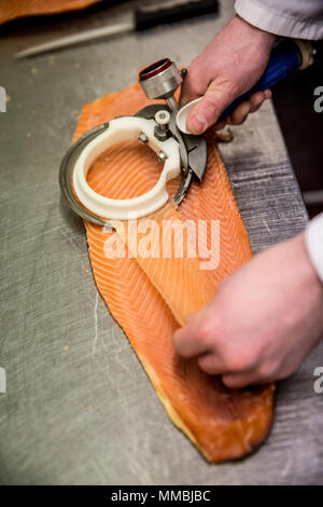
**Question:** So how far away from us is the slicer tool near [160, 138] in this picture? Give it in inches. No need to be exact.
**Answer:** ~32 inches

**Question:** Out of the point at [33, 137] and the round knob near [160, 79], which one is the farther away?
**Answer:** The point at [33, 137]

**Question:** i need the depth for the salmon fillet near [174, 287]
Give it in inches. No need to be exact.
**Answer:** ~30 inches

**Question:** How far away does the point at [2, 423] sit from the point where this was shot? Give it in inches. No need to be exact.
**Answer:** ~29 inches

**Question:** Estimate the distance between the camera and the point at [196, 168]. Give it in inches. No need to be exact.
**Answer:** ~32 inches

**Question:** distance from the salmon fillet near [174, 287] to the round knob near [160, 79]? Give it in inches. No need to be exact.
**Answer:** ~10 inches

